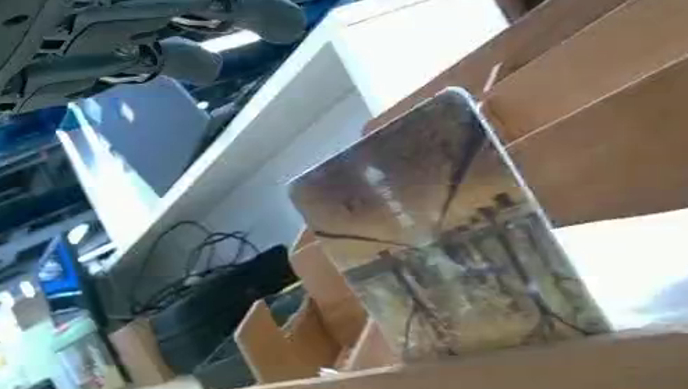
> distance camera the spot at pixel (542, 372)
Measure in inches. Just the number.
4.2
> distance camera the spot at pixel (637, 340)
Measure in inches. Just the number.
3.6
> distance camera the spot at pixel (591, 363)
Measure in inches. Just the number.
3.9
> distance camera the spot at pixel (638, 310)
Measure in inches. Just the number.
4.4
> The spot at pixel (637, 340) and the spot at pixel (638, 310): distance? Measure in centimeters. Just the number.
2.3
